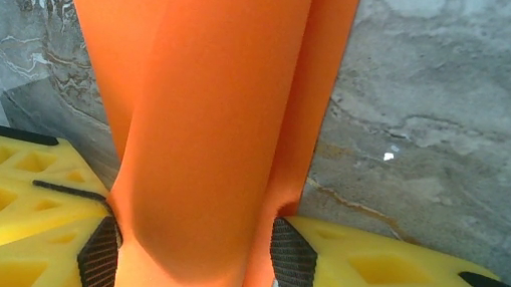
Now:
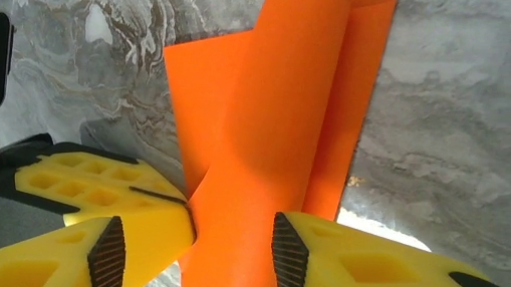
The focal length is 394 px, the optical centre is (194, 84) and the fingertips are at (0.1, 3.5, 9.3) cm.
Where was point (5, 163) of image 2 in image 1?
out of view
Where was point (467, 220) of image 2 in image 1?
[489, 202]
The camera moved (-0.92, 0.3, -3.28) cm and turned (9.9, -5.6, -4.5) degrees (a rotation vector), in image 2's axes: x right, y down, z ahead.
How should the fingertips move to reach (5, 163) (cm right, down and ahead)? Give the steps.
Match in image 1: out of view, so can't triangulate
Depth ~ 15.7 cm
Right of the camera = (x - centre x) * depth / focal length = (5 - 194) * 15.7 / 394 = -7.5 cm
Down from the camera = (y - centre y) * depth / focal length = (163 - 84) * 15.7 / 394 = 3.1 cm
From the fingertips = (right, down, depth) - fingertips = (-7.5, 3.1, 15.7) - (0.1, 3.5, 9.3) = (-7.6, -0.4, 6.4) cm
Is that point where the fingertips would close? no
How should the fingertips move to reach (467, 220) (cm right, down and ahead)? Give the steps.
Match in image 1: (489, 202)
Lens distortion: small
Corrected for the turn = (489, 202) rotated by (-9.9, 5.6, 4.5) degrees = (567, 325)
Disparity in y = 325 - 220 = 105 px
Pixels from centre = 325 - 84 = 241 px
Depth = (focal length * move down - pixels from centre * move ahead) / disparity = (394 * 0.3 - 241 * (-3.28)) / 105 = (118.2 - (-790.48)) / 105 = 908.68 / 105 = 8.7 cm
Right of the camera = (x - centre x) * depth / focal length = (467 - 194) * 8.7 / 394 = 6.0 cm
Down from the camera = (y - centre y) * depth / focal length = (220 - 84) * 8.7 / 394 = 3.0 cm
From the fingertips = (right, down, depth) - fingertips = (6.0, 3.0, 8.7) - (0.1, 3.5, 9.3) = (5.9, -0.5, -0.6) cm
Is that point where the fingertips would close? no
